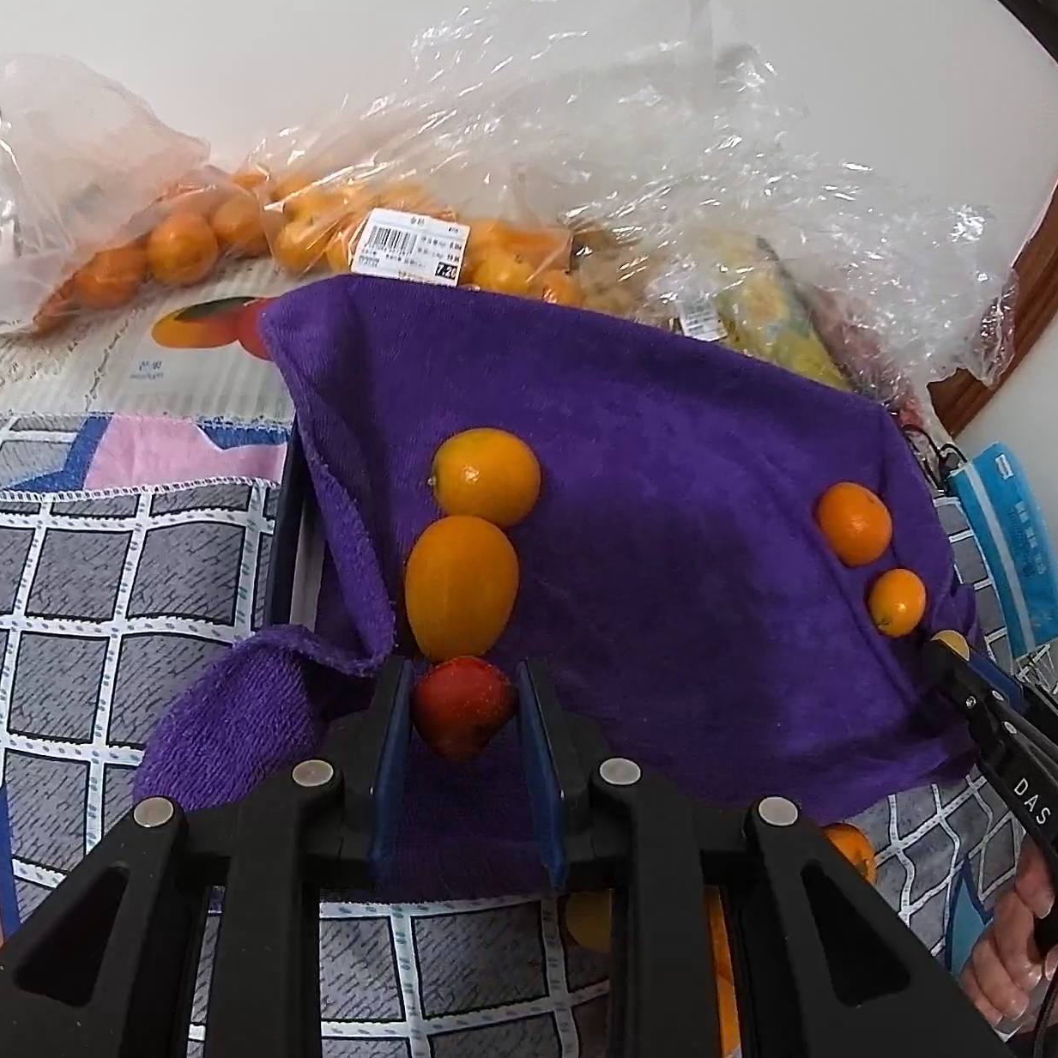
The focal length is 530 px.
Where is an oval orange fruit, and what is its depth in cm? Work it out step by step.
Pixel: (460, 567)
Edge pixels: (404, 589), (516, 589)
Size in the image = 516 − 404 = 112 px
Real size ≈ 3.0 cm
Distance from the camera = focal length × real size / size in the image = 530 × 3.0 / 112 = 14.2 cm
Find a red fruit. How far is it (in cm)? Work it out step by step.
Pixel: (464, 699)
Edge pixels: (425, 742), (494, 667)
Size in the image = √((494 − 425)² + (742 − 667)²) = 102 px
Real size ≈ 2.3 cm
Distance from the camera = focal length × real size / size in the image = 530 × 2.3 / 102 = 12.0 cm
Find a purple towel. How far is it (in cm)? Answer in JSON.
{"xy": [693, 614], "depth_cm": 17.9}
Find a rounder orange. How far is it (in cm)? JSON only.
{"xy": [850, 513], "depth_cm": 19.8}
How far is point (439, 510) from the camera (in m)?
0.178
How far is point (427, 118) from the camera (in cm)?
19.9
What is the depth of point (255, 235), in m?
0.239
